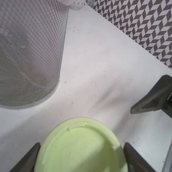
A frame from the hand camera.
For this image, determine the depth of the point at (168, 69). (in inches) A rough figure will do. About 20in from the camera.
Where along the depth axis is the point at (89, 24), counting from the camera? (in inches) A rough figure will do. 20in, roughly.
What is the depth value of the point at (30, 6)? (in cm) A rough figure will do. It's 8cm away.
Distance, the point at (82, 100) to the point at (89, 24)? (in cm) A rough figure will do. I'd say 42cm.
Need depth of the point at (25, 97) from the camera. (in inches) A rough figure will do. Somewhere near 7in.
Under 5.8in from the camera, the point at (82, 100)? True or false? false
